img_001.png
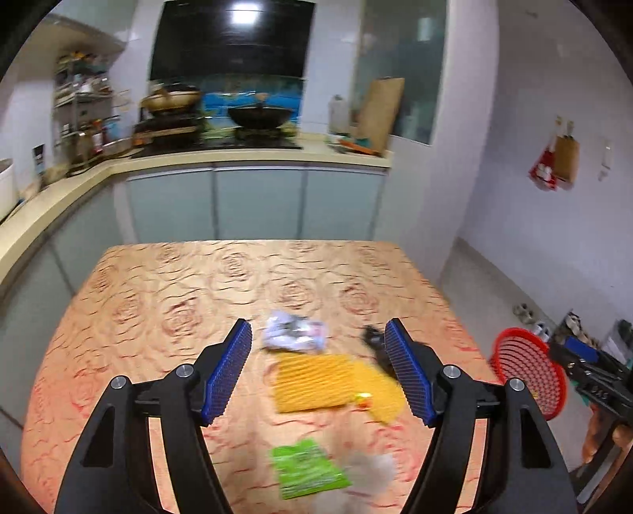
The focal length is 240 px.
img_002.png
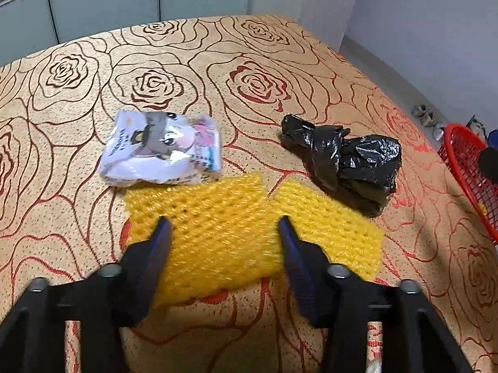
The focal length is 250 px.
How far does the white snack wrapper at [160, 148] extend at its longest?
7.0 cm.
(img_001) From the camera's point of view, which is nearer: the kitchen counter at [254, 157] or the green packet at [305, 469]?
The green packet.
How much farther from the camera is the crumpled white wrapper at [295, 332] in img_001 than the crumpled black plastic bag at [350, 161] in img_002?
11.9 cm.
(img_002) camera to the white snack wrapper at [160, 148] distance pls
13.4 cm.
